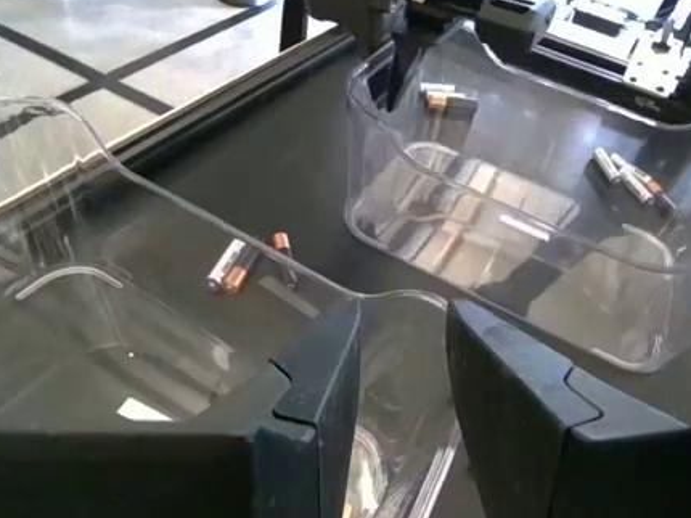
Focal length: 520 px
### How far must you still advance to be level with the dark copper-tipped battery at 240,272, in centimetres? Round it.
21 centimetres in the pointing direction.

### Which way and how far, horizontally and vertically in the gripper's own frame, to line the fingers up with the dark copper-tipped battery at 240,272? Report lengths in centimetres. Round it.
Move 8 centimetres left and 8 centimetres down.

